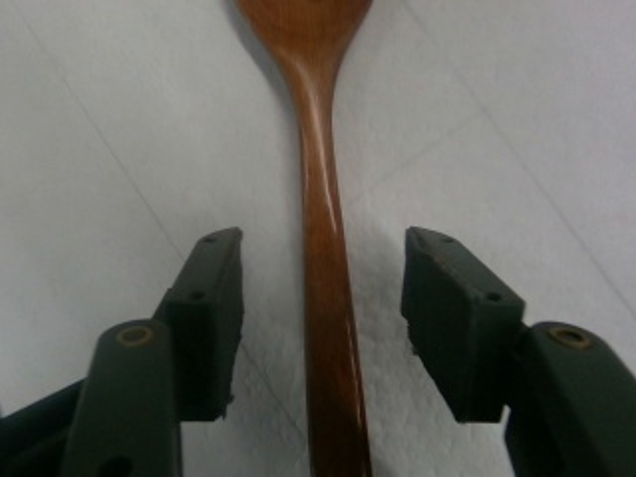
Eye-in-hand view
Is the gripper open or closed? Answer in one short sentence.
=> The gripper is open.
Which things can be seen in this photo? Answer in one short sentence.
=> A brown wooden spoon and two dark gripper fingers are in view over a pale surface with thin lines.
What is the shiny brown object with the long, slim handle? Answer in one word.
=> Spoon
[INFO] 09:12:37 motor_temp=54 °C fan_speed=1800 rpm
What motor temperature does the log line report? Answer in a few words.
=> 54 °C
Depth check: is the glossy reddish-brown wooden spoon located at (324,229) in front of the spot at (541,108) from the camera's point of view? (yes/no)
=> Yes
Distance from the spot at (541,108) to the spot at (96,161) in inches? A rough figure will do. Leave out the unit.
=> 5
